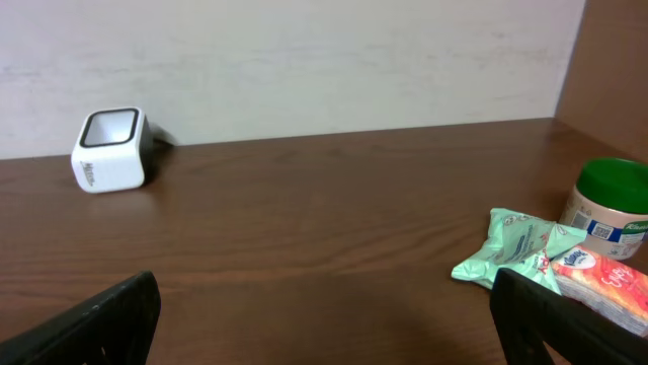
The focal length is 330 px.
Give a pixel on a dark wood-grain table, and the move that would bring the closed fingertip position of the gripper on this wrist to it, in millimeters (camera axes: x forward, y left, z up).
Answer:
(303, 223), offset (300, 21, -16)

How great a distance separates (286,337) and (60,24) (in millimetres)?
556

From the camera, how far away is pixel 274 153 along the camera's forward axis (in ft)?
1.838

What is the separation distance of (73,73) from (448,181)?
0.605 metres

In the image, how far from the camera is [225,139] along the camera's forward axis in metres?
0.603

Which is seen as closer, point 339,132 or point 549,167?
point 549,167

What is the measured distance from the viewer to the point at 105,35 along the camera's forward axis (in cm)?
49.9

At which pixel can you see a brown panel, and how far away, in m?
(618, 70), 0.519 m

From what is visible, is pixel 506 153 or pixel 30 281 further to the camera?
pixel 506 153

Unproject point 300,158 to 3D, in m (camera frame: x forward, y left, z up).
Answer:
(0.542, 0.034, 0.037)

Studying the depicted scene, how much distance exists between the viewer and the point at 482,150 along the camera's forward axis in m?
0.544

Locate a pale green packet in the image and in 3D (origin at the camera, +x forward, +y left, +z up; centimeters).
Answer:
(511,246), at (31.7, -18.5, -6.4)

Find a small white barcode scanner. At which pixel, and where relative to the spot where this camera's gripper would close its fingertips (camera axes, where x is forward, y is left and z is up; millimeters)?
(109,150), offset (342, 282, 76)

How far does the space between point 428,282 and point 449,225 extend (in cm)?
9.6

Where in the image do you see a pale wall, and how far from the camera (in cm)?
[303, 61], 54.9 cm

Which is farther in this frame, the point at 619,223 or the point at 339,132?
the point at 339,132

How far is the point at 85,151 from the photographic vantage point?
43.5cm

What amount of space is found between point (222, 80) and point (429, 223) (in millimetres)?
401

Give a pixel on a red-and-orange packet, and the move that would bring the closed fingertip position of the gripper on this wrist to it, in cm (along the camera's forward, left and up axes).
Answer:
(597,284), offset (17.9, -23.3, -5.2)

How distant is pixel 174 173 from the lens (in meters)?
0.512

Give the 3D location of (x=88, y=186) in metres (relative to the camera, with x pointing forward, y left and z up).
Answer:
(0.450, 0.321, -0.007)

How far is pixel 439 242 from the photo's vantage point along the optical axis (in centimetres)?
35.6

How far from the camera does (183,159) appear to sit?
1.814 feet
